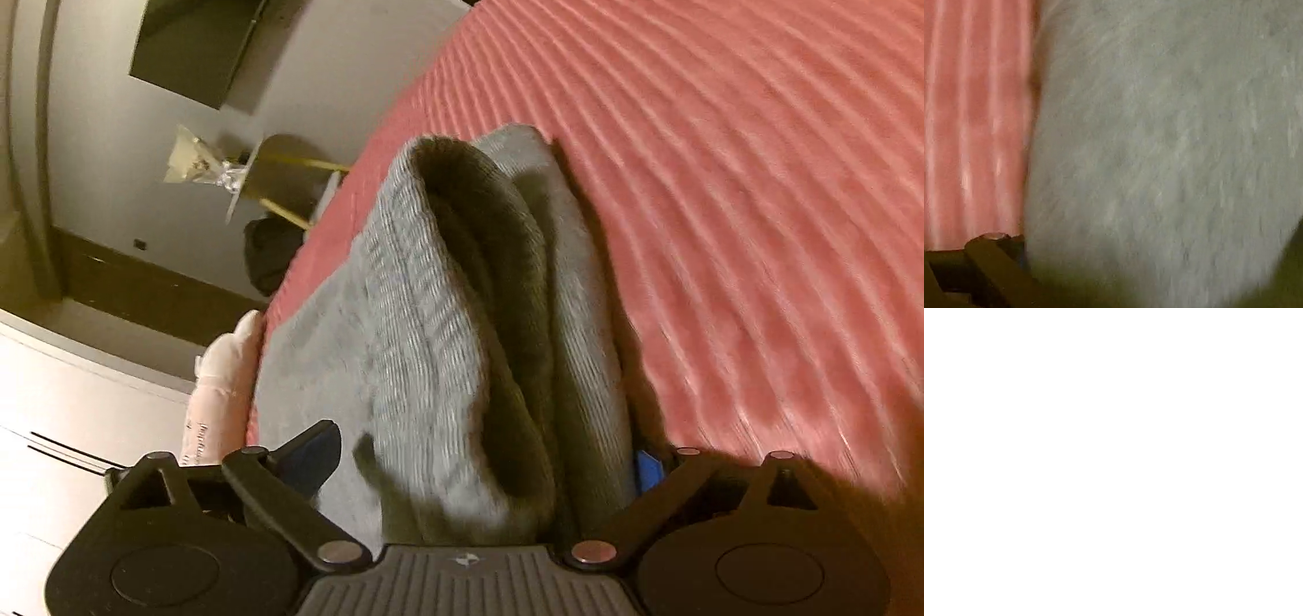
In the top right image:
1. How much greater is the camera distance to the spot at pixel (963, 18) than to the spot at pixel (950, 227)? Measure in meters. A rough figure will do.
0.03 m.
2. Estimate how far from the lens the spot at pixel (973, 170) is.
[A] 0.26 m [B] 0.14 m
B
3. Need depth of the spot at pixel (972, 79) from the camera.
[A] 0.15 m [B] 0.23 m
A
